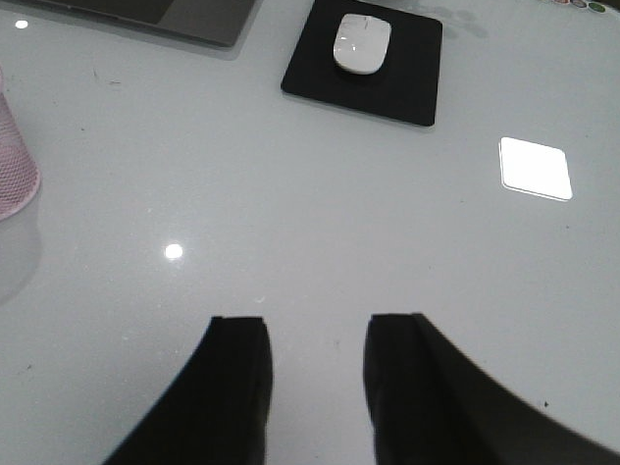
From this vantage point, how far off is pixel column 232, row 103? 475mm
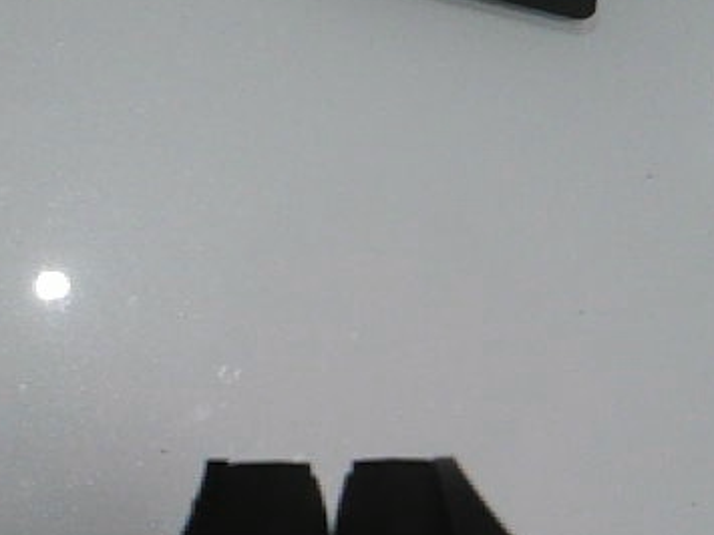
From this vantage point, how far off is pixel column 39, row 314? 353mm
